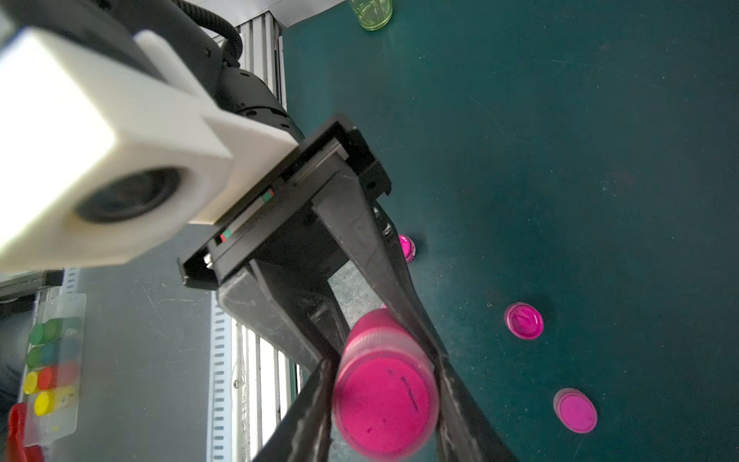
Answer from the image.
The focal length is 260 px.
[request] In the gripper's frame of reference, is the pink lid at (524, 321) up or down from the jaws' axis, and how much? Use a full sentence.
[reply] The up/down offset of the pink lid at (524, 321) from the tool axis, in the gripper's frame, is 11.7 cm down.
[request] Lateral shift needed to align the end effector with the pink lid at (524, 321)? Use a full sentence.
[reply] The arm's lateral step to align the jaws with the pink lid at (524, 321) is 15.3 cm to the right.
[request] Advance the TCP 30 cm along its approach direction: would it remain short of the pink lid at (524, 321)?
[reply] Nope
